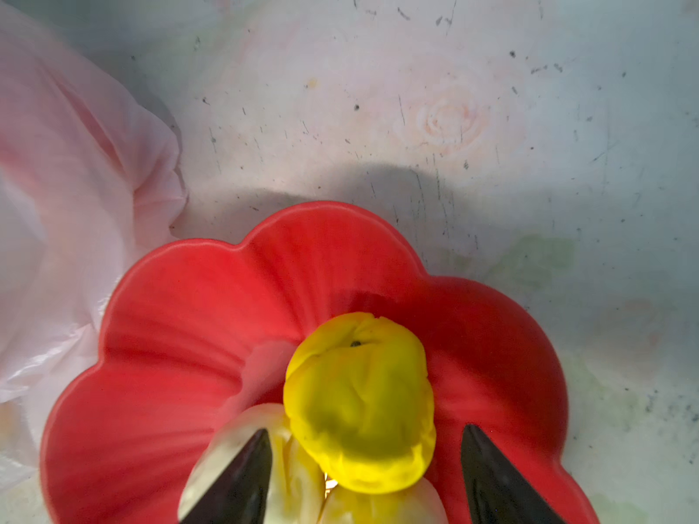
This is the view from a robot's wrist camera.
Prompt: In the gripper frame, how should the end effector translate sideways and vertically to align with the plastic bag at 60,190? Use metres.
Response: left: 0.136 metres and up: 0.059 metres

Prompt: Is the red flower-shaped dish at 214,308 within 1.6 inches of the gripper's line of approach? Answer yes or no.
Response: no

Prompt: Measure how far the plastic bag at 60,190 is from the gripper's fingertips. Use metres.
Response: 0.166 metres

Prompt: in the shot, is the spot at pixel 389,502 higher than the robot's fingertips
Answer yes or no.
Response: no

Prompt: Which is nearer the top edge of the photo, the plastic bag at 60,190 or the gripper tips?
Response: the plastic bag at 60,190

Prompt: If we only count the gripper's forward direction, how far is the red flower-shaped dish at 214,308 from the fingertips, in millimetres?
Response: 76 millimetres

